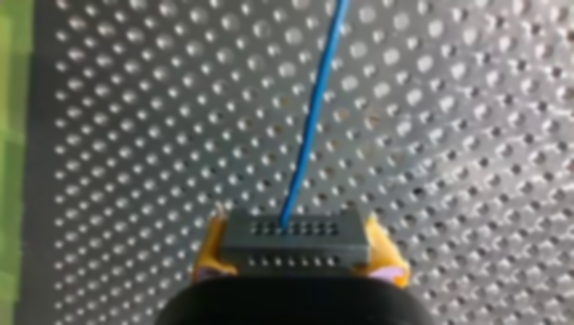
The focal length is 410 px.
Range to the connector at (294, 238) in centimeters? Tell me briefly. The distance from the camera to the connector at (294, 238) is 11.6 cm.
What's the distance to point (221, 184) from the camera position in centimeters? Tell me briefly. The z-distance from the camera to point (221, 184) is 28.6 cm.
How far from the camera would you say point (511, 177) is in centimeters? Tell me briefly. The depth of point (511, 177) is 25.4 cm.
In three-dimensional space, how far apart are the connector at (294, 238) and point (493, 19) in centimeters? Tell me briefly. The Euclidean distance from the connector at (294, 238) to point (493, 19) measures 19.0 cm.
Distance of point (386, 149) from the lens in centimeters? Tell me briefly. Point (386, 149) lies at roughly 26.0 cm from the camera.
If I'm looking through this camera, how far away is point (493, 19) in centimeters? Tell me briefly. Point (493, 19) lies at roughly 22.8 cm from the camera.
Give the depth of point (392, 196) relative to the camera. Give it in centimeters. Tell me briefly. The camera is separated from point (392, 196) by 26.9 cm.
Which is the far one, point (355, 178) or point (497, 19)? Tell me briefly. Between point (355, 178) and point (497, 19), the more distant from the lens is point (355, 178).
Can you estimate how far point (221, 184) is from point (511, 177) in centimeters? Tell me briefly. The vector from point (511, 177) to point (221, 184) has a length of 18.8 cm.
